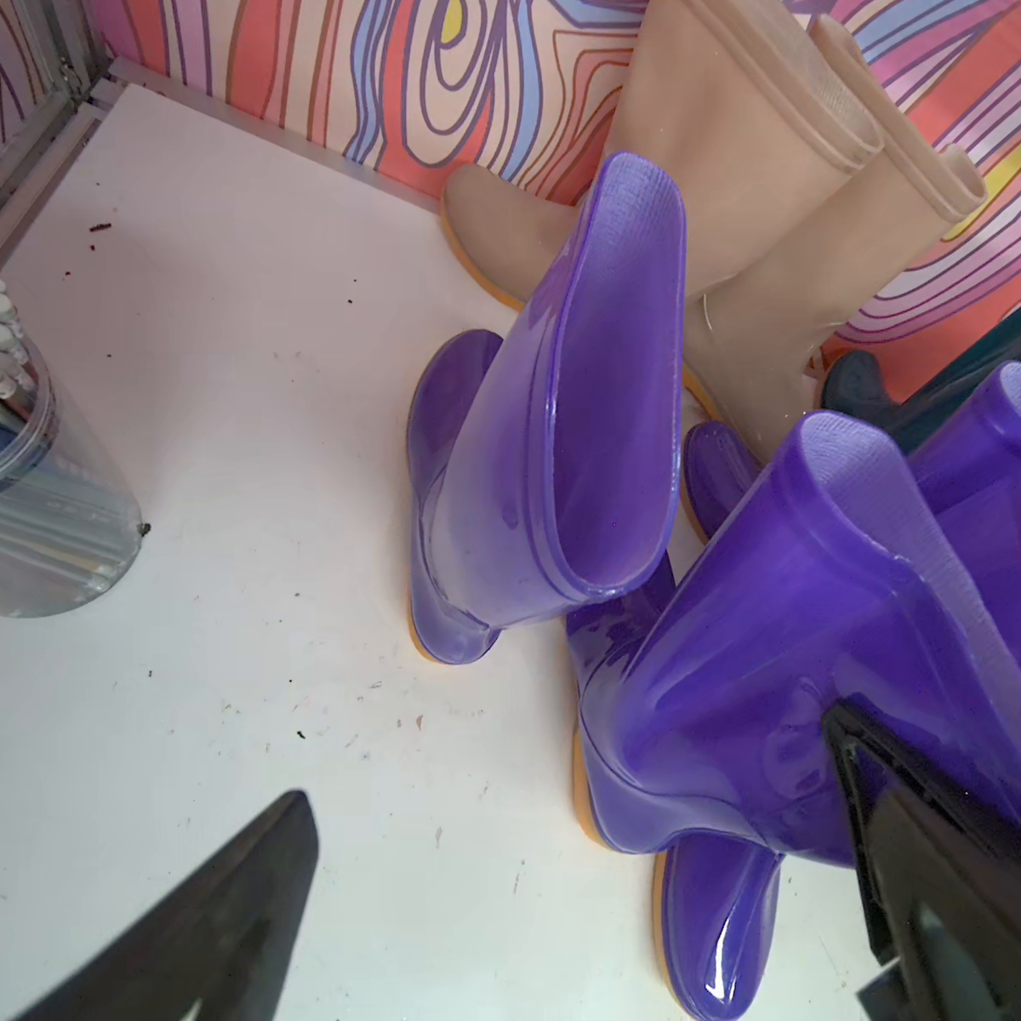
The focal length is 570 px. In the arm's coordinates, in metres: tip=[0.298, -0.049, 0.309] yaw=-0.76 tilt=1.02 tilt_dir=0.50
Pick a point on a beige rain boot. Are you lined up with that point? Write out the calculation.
Beige rain boot: pixel (738, 111)
Spot straight below the gripper: (366, 821)
Offset right in the image ≈ 0.123 m
Offset up in the image ≈ 0.350 m
Image right, in the arm's axes = (cos(yaw), sin(yaw)) = (cos(-0.76), sin(-0.76)) = (0.725, -0.689)
Image up, in the arm's axes = (-sin(yaw), cos(yaw)) = (0.689, 0.725)
Move = offset right × image right + offset up × image up = 0.123 × (0.725, -0.689) + 0.350 × (0.689, 0.725) = (0.330, 0.169) m
Goal = tip + move = (0.298, -0.049) + (0.330, 0.169) = (0.628, 0.120) m
Length of the move = √(0.330² + 0.169²) = 0.371 m
Lined up (within 0.02 m)? 0.371 ≥ 0.02, so no
